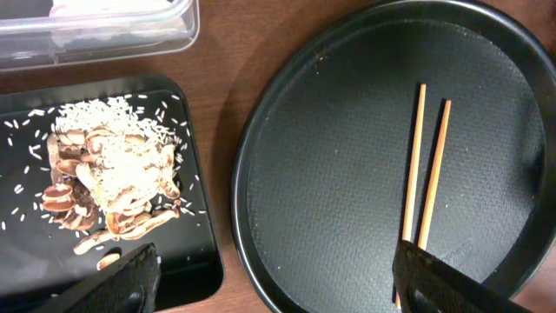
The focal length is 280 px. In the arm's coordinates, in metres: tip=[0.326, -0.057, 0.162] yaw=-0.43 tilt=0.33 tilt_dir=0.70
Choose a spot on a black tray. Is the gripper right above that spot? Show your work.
Black tray: pixel (41, 266)
Where the gripper would land: (251, 166)
Error right in the picture ≈ -0.186 m
Error up in the picture ≈ -0.086 m
Picture right, in the arm's axes = (cos(yaw), sin(yaw)) = (cos(-0.43), sin(-0.43)) = (0.909, -0.417)
Picture up, in the arm's axes = (-sin(yaw), cos(yaw)) = (0.417, 0.909)
Move = error right × picture right + error up × picture up = -0.186 × (0.909, -0.417) + (-0.086) × (0.417, 0.909) = (-0.205, -0.001) m
Target = tip + move = (0.326, -0.057) + (-0.205, -0.001) = (0.121, -0.058) m
Distance to move = √((-0.205)² + (-0.001)²) = 0.205 m
Lined up (within 0.02 m)? 0.205 ≥ 0.02, so no
